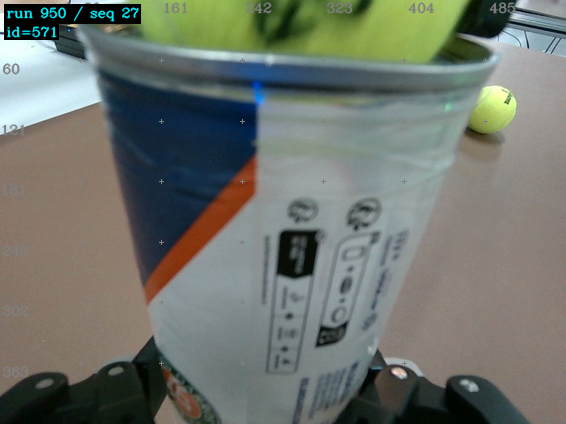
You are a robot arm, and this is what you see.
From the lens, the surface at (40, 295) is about 24.9 cm away.
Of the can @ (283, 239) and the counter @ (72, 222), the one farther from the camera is the counter.
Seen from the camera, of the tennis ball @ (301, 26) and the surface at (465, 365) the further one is the surface at (465, 365).
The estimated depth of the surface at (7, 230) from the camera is 29.2 cm.
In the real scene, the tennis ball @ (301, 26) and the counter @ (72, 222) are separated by 31.6 cm, point to point.
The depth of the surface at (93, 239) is 29.4 cm.
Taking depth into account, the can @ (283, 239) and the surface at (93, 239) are 28.4 cm apart.
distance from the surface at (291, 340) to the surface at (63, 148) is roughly 41.8 cm
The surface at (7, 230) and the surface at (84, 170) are 9.7 cm apart.
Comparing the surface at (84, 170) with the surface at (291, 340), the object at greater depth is the surface at (84, 170).
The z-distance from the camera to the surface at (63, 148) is 38.9 cm.
